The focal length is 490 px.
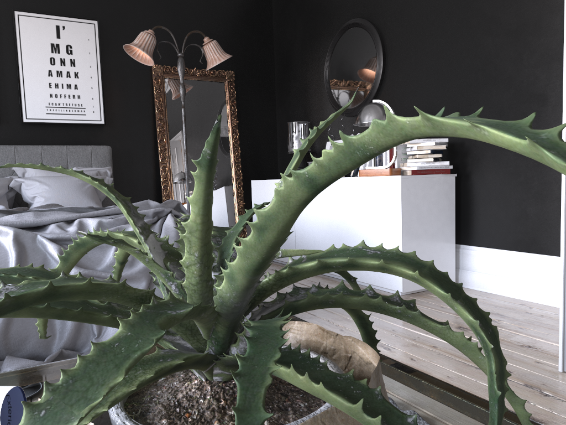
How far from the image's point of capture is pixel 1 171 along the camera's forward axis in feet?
15.2

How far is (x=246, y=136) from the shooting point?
19.9 feet

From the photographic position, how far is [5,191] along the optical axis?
169 inches

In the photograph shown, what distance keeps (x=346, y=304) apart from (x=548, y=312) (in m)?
3.20

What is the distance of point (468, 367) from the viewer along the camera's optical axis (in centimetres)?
225

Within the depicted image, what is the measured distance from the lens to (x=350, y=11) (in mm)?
4824

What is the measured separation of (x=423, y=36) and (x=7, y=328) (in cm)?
362

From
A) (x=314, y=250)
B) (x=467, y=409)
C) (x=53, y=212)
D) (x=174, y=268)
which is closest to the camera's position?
(x=314, y=250)

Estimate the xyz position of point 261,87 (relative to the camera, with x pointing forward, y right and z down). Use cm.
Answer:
(611, -27, -168)

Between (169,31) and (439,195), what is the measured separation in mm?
3075

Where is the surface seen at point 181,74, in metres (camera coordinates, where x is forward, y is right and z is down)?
(4.91, -1.02, -1.47)

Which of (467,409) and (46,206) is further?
(46,206)

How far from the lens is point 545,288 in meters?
3.24

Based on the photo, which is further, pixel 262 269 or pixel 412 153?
pixel 412 153

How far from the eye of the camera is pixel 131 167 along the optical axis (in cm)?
538

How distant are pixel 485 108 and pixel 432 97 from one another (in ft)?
1.75

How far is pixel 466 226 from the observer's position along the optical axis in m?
3.80

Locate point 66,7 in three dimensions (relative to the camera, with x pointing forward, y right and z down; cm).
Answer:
(497, -220, -218)

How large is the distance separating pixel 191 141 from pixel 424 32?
2.79 meters

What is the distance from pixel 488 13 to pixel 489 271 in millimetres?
1862

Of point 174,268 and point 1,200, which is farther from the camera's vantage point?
point 1,200

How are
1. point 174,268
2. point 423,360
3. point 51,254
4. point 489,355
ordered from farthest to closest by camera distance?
point 51,254, point 423,360, point 174,268, point 489,355

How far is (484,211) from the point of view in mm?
3648
